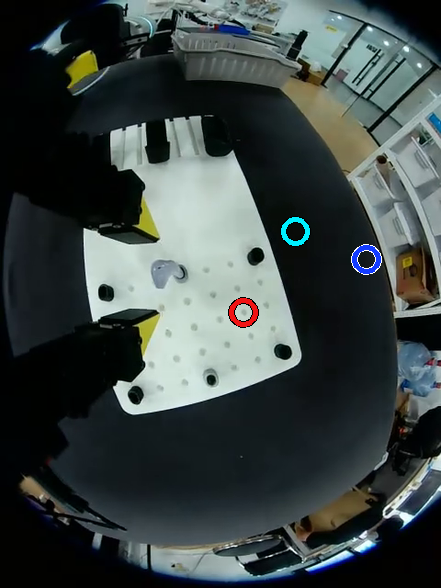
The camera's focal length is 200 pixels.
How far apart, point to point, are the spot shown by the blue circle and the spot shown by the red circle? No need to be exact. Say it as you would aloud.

Seven inches.

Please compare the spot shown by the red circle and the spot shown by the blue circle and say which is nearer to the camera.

The spot shown by the red circle.

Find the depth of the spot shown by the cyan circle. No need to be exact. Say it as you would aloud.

Seven inches.

